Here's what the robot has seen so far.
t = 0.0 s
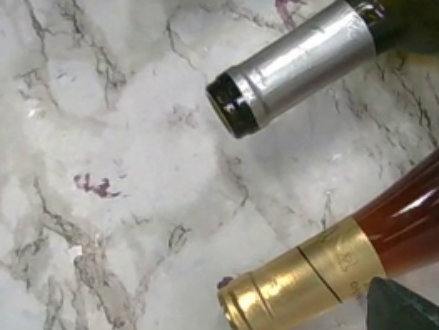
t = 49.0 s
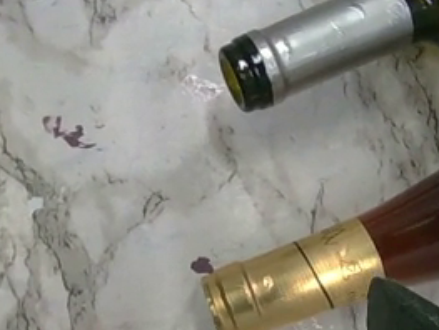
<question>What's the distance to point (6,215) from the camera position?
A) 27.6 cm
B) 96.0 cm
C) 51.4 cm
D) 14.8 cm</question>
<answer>A</answer>
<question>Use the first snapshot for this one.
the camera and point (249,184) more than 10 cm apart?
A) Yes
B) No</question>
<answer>A</answer>
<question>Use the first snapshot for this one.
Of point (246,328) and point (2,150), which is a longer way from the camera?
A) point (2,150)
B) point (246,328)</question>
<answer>A</answer>
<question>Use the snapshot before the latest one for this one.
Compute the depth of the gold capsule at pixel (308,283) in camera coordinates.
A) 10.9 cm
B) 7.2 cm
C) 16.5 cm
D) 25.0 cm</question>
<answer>D</answer>
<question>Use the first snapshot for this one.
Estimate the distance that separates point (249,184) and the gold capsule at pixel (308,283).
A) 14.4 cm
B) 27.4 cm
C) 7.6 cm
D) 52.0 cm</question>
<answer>C</answer>
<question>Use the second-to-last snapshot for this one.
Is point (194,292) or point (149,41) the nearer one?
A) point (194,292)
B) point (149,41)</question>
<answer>A</answer>
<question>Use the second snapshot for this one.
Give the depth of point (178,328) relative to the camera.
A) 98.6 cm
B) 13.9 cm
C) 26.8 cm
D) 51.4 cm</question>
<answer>C</answer>
